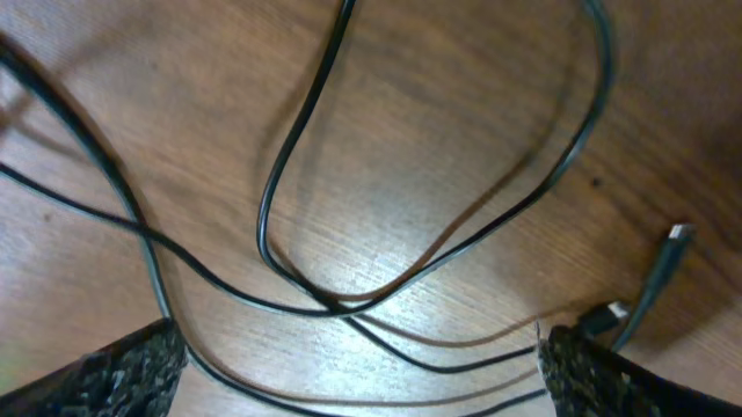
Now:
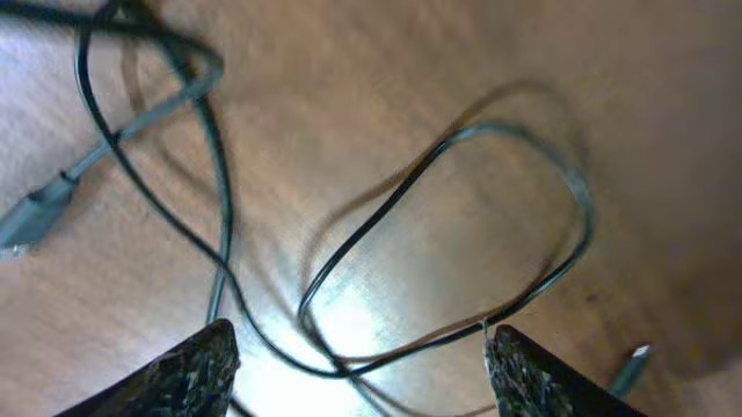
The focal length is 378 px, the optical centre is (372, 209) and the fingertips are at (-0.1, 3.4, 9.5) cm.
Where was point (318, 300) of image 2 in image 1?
[278, 228]
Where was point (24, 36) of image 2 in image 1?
out of view
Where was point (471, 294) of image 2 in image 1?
[457, 188]
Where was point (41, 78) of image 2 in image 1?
out of view
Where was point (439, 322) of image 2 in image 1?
[435, 231]
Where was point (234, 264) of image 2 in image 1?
[154, 218]
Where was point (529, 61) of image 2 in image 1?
out of view
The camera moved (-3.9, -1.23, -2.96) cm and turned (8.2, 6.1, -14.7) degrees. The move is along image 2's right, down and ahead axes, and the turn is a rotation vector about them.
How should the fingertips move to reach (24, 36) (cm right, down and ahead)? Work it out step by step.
Same point in image 1: out of view, so can't triangulate
Depth by eye ≈ 12.2 cm
Right of the camera = (x - centre x) · depth / focal length = (24 - 372) · 12.2 / 378 = -11.2 cm
Down from the camera = (y - centre y) · depth / focal length = (36 - 209) · 12.2 / 378 = -5.6 cm
From the fingertips = (right, down, depth) - fingertips = (-11.2, -5.6, 12.2) - (-0.1, 3.4, 9.5) = (-11.1, -9.0, 2.7) cm
Between the fingers? no
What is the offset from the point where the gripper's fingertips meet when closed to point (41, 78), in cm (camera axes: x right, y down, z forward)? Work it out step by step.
Same point in image 1: out of view, so can't triangulate
Depth by eye ≈ 12.7 cm
Right of the camera ≈ -11.3 cm
Down from the camera ≈ -4.5 cm
From the fingertips = (right, down, depth) - fingertips = (-11.3, -4.5, 12.7) - (-0.1, 3.4, 9.5) = (-11.2, -7.9, 3.2) cm
Between the fingers? no
